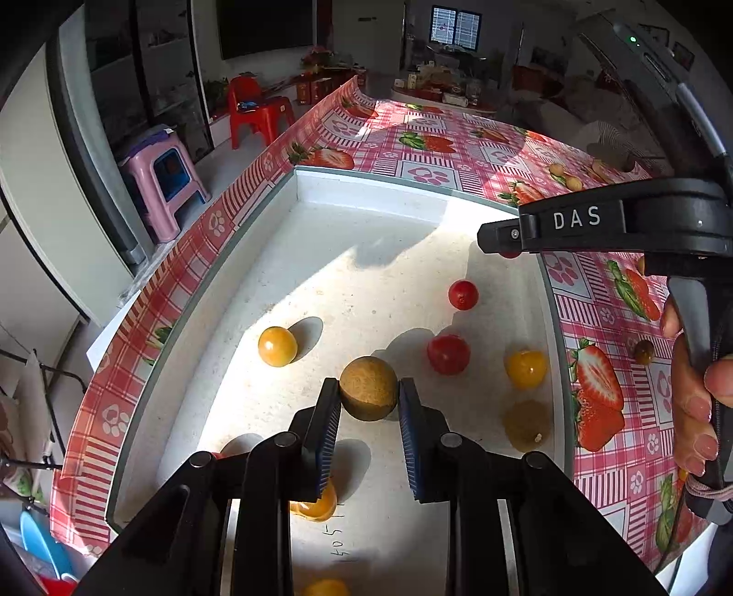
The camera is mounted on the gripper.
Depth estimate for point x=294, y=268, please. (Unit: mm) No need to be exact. 193
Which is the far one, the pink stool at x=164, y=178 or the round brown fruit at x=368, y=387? pink stool
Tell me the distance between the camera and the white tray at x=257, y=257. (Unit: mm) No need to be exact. 198
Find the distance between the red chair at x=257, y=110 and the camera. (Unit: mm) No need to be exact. 1388
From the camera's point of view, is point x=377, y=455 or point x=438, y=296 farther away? point x=438, y=296
